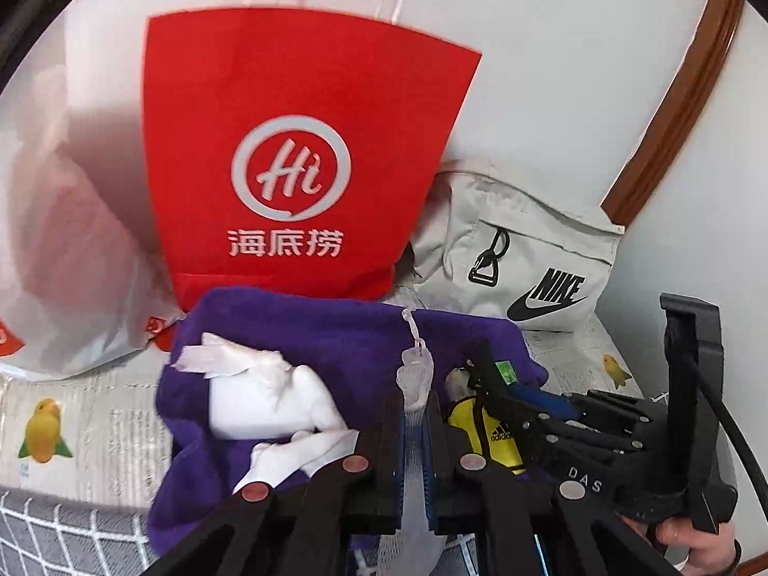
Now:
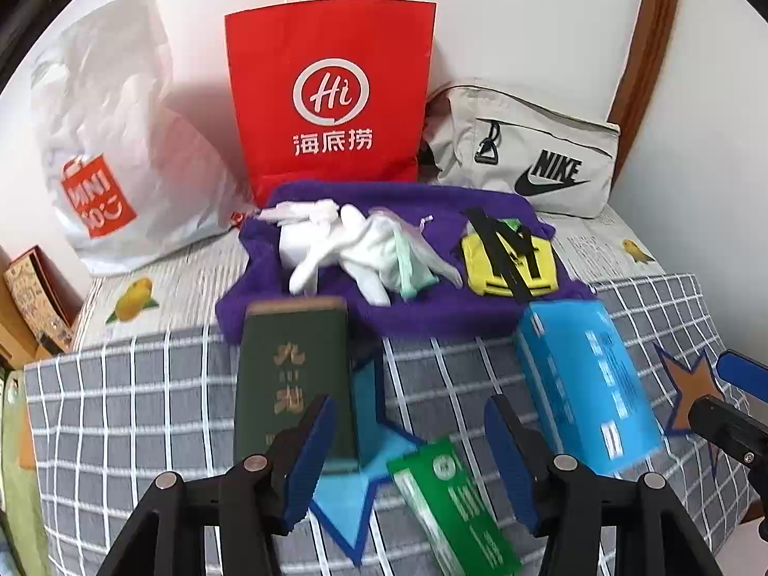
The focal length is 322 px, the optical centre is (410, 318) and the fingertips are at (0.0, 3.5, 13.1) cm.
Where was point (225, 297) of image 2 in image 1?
[154, 515]
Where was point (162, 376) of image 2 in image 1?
[101, 570]
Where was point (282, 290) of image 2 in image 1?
[221, 483]
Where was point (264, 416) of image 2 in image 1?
out of view
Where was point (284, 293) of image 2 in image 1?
[224, 490]
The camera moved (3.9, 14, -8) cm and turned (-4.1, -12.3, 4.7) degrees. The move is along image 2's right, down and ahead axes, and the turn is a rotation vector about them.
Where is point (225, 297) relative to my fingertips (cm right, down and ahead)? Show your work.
Same point in image 1: (154, 515)
Lens distortion: too large to triangulate
Depth by eye: about 23.6 cm
Right of the camera: about -15.3 cm
Down from the camera: about -1.8 cm
From the fingertips = (right, down, depth) - fingertips = (-15.3, -1.8, 23.6) - (0.0, 3.5, 13.1) = (-15.3, -5.3, 10.5) cm
Would the fingertips close on that exact spot? no
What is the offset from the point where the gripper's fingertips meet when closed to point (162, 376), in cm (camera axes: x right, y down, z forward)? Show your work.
Same point in image 1: (101, 570)
Lens distortion: too large to triangulate
Depth by eye: about 22.4 cm
Right of the camera: about -22.5 cm
Down from the camera: about 5.2 cm
From the fingertips = (right, down, depth) - fingertips = (-22.5, 5.2, 22.4) - (0.0, 3.5, 13.1) = (-22.5, 1.7, 9.3) cm
Would the fingertips close on that exact spot? no
